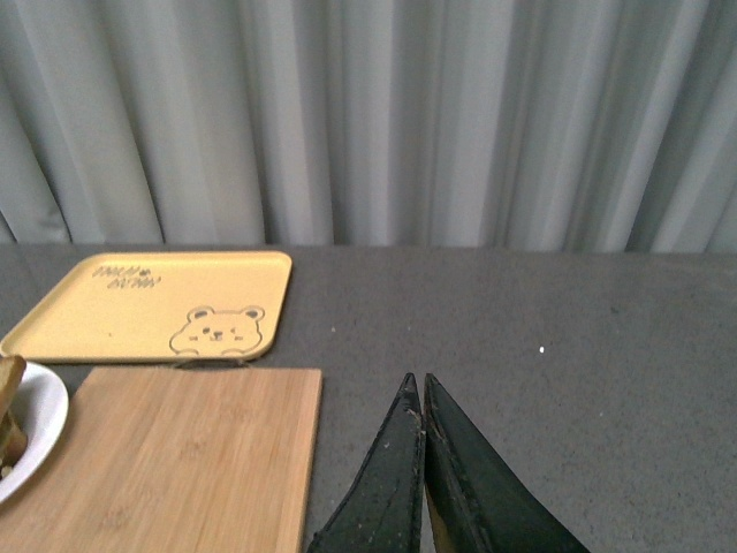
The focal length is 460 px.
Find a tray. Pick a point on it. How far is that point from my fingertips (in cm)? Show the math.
Where the fingertips would meet: pixel (405, 385), depth ≈ 10.0 cm
Tray: pixel (139, 308), depth ≈ 58.3 cm
Ahead = object depth − fingertip depth = 58.3 − 10.0 = 48.3 cm
Right of the fingertips ≈ -30.1 cm
Down from the fingertips ≈ 1.1 cm
Straight-line distance = √(ahead² + right² + down²) = √(48.3² + (-30.1)² + 1.1²) = 56.9 cm
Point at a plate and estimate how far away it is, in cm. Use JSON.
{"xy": [39, 406], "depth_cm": 41.9}
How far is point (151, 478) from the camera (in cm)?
36.5
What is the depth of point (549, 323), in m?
0.558
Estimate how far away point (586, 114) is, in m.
0.612
